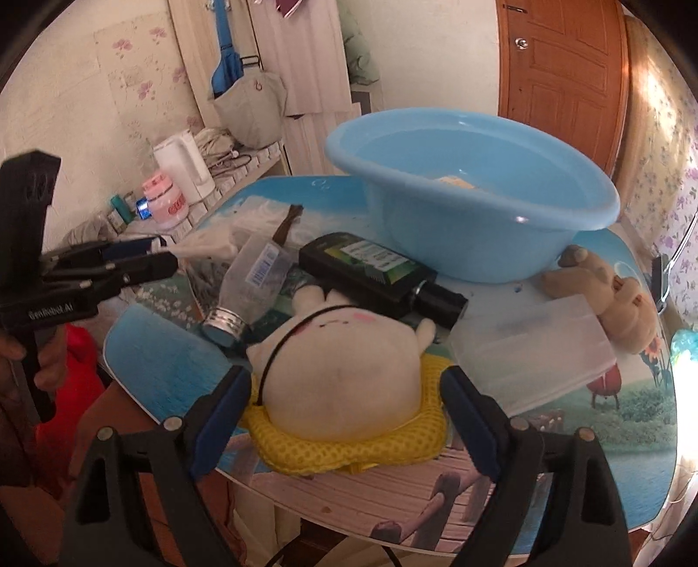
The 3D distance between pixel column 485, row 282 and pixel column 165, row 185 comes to 72.5 cm.
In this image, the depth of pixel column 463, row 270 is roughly 17.8 cm.
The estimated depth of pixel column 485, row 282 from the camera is 18.2 cm.
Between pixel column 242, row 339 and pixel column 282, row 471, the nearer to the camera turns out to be pixel column 282, row 471.
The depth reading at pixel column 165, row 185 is 53.7 cm.
